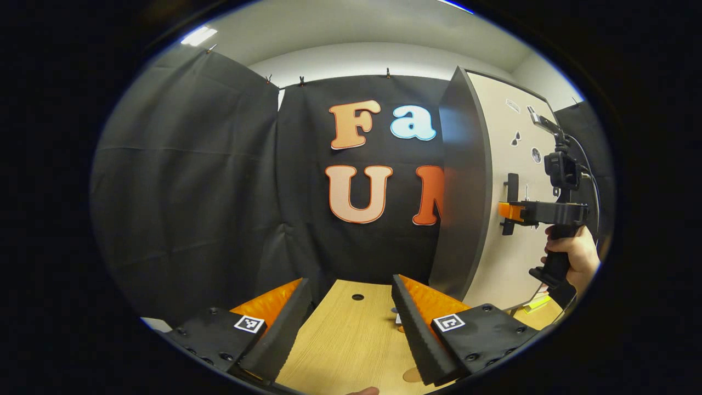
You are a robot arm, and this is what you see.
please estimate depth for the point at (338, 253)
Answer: 0.888 m
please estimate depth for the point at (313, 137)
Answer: 0.866 m
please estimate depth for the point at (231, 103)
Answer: 0.533 m
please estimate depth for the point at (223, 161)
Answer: 0.546 m
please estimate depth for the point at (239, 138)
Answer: 0.616 m
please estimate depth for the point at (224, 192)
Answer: 0.554 m
